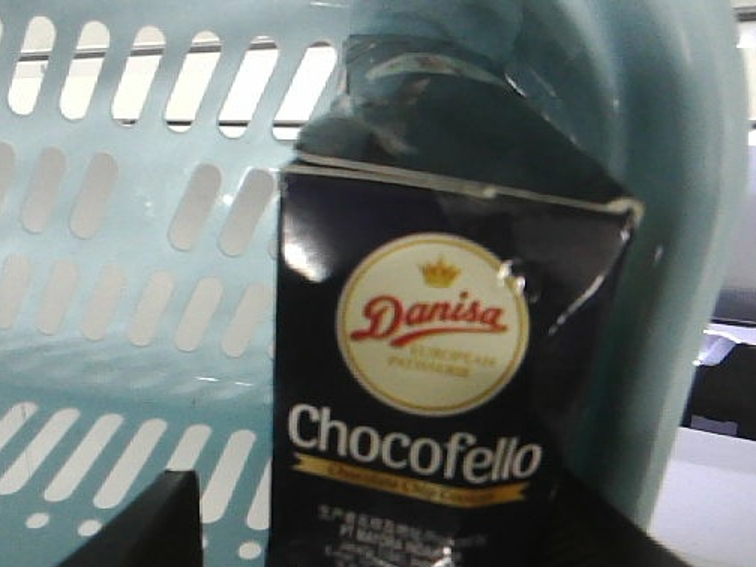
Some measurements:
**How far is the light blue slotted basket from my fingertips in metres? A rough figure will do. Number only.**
0.20

